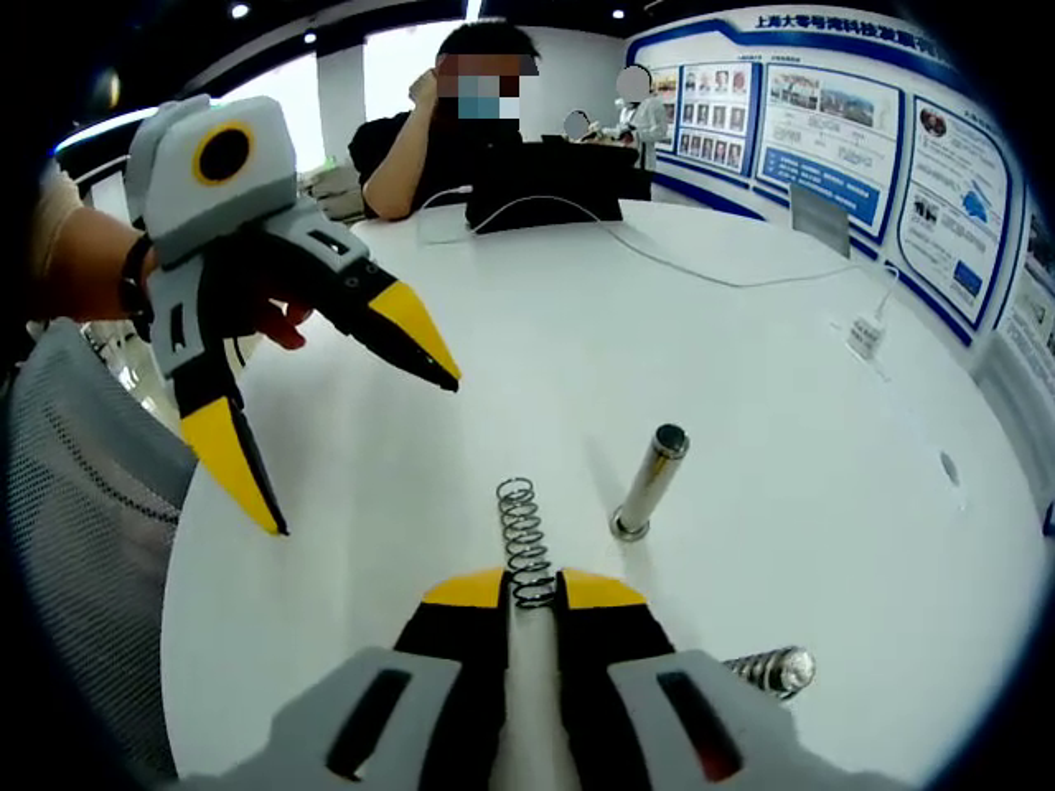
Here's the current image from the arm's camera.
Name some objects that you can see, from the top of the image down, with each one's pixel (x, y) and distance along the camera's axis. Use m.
1. black laptop: [594, 178]; 0.406 m
2. silver metal cylinder: [668, 447]; 0.093 m

